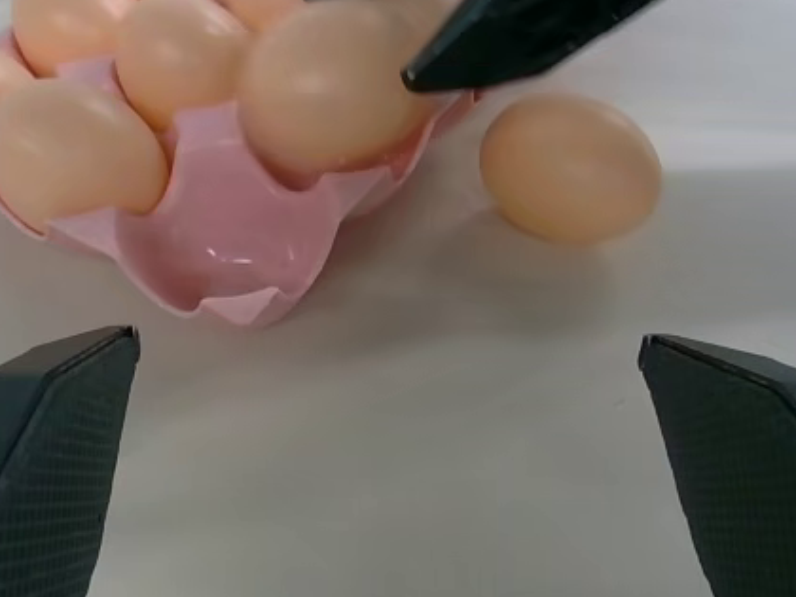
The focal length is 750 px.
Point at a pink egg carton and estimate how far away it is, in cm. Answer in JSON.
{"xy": [232, 247], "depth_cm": 18.0}
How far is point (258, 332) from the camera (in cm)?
19.3
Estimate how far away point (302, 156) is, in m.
0.180
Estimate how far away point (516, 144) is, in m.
0.193
